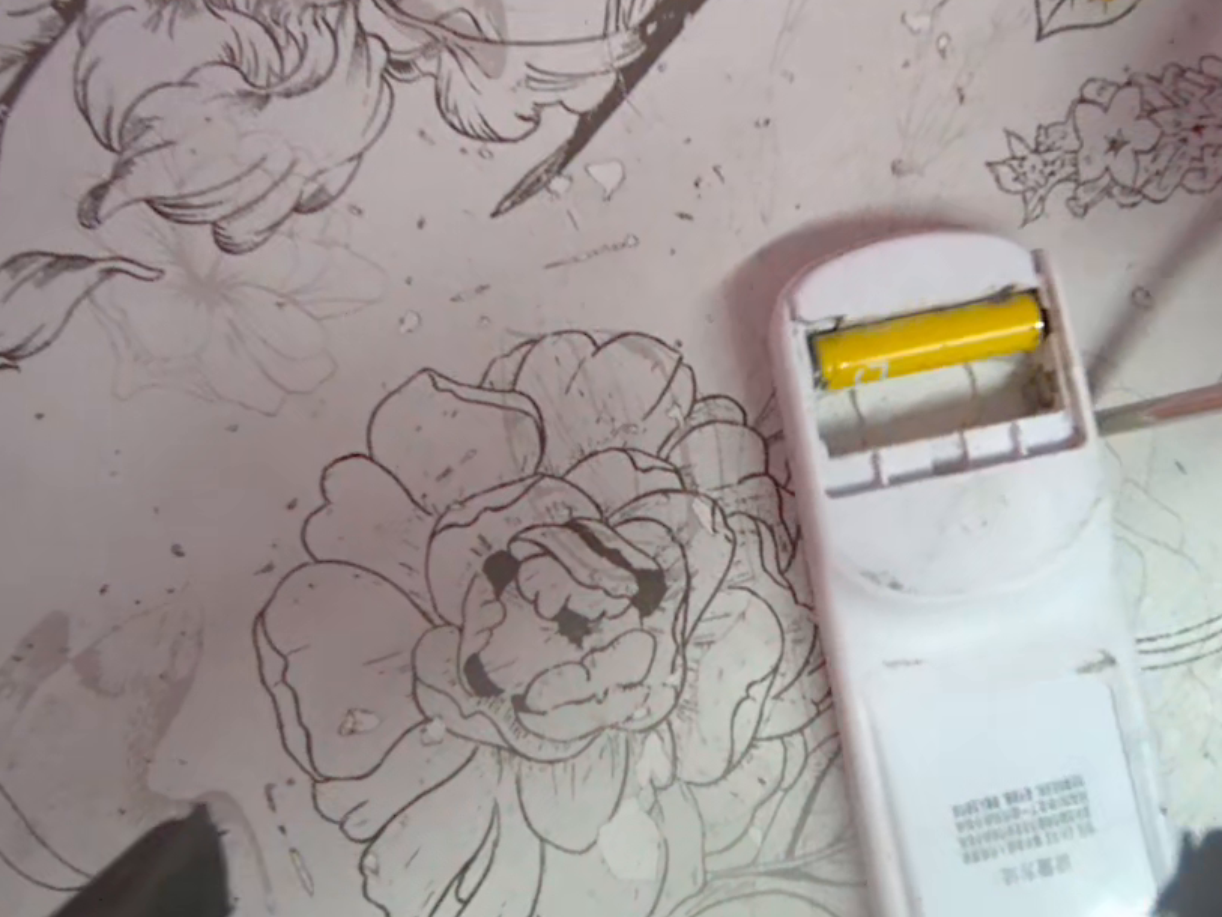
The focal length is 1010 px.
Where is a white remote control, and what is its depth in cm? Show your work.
Position in the image: (992, 680)
Edge pixels: (836, 703), (1137, 652)
Span in the image = sqrt((1137 - 836)^2 + (703 - 652)^2) = 305 px
True span ≈ 5.5 cm
Distance from the camera = focal length * true span / span in the image = 1010 * 5.5 / 305 = 18.2 cm
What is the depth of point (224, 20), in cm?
20.8
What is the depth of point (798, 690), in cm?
19.5
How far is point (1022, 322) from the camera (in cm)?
19.2
